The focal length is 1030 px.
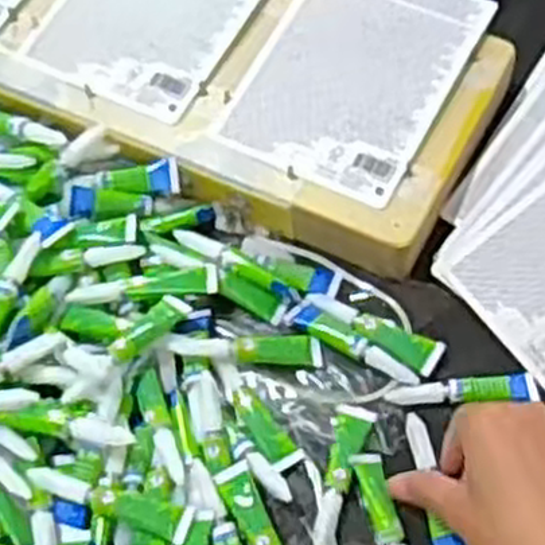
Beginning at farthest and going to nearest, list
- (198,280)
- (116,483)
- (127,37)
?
(127,37) > (198,280) > (116,483)

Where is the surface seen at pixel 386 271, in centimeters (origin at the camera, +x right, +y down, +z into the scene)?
(6.5, -0.1, 58.3)

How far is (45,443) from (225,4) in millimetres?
295

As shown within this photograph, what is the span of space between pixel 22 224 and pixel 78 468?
152mm

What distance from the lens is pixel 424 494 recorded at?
0.501 metres

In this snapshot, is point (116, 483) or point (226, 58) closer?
point (116, 483)

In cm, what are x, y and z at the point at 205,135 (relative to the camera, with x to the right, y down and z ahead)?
(-3.9, -8.0, 61.1)

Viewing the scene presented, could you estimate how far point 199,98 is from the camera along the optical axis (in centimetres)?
62.4

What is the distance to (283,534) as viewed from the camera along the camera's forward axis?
1.701 ft

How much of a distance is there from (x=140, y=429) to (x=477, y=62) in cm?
29.6

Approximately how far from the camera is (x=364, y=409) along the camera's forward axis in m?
0.550

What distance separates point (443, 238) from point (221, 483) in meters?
0.198

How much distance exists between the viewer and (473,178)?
618 mm

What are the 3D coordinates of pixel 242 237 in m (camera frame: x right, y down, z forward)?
(-0.017, -0.020, 0.605)

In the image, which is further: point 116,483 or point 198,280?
point 198,280

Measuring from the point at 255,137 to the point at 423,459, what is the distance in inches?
8.32

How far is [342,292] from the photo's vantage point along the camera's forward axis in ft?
1.948

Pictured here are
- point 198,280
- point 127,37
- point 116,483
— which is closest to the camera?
point 116,483

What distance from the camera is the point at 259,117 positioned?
24.09 inches

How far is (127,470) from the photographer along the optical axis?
0.528m

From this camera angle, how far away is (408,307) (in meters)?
0.584

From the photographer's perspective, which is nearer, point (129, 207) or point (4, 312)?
point (4, 312)

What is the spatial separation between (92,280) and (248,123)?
0.129m
